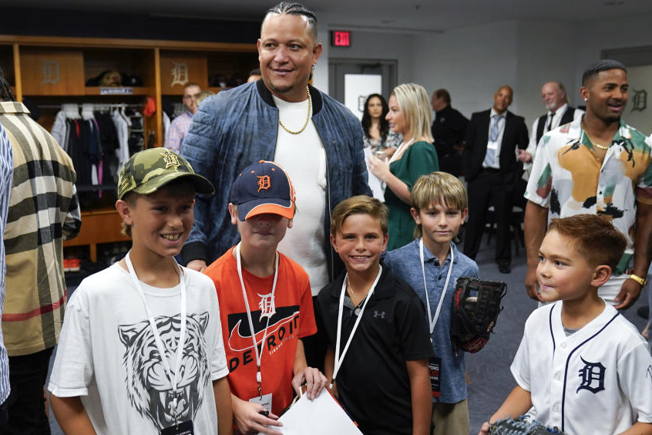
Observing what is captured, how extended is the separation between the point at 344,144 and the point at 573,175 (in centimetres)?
108

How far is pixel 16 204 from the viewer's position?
2.07 meters

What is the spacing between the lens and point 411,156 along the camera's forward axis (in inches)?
127

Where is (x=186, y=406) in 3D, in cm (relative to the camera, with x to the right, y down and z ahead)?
(-32, 44, 140)

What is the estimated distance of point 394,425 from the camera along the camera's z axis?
1.84m

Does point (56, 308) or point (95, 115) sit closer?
point (56, 308)

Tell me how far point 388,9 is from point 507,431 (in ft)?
21.8

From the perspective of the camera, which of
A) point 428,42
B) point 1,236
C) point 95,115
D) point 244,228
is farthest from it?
point 428,42

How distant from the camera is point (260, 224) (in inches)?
65.0

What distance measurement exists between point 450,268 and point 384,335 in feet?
1.43

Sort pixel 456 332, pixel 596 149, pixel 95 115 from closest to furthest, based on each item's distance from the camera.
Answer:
pixel 456 332 → pixel 596 149 → pixel 95 115

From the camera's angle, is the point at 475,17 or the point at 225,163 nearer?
the point at 225,163

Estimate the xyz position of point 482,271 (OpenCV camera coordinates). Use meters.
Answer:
(1.60, 0.55, 6.19)

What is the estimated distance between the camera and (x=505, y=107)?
6414 mm

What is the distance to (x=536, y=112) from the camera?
333 inches

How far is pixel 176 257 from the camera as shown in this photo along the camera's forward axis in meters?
1.93

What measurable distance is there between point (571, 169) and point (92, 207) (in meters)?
5.43

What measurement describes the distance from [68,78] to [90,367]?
5.79 meters

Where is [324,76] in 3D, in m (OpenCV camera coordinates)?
(-0.02, -1.73, 7.48)

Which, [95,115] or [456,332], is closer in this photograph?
[456,332]

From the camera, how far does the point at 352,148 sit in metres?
2.10

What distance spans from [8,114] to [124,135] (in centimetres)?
451

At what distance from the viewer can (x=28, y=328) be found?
2.08m
